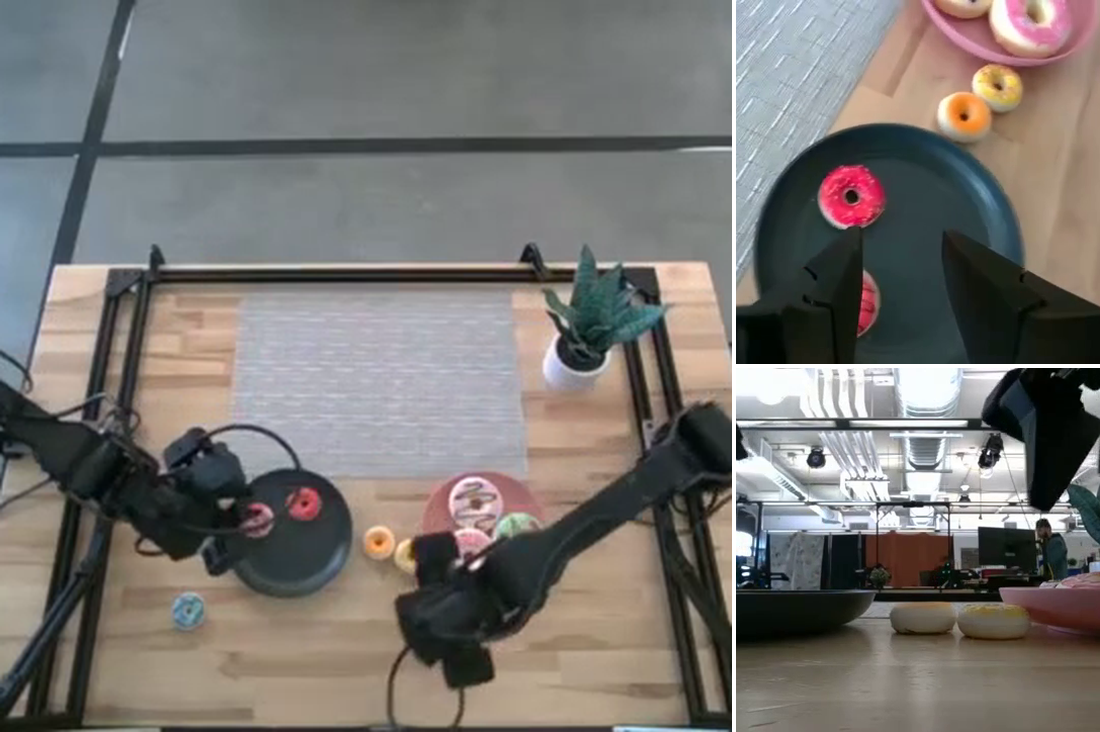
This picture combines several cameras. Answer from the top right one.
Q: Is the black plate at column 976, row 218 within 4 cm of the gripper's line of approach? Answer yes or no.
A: No.
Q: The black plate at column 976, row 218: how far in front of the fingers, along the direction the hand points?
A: 0.163 m.
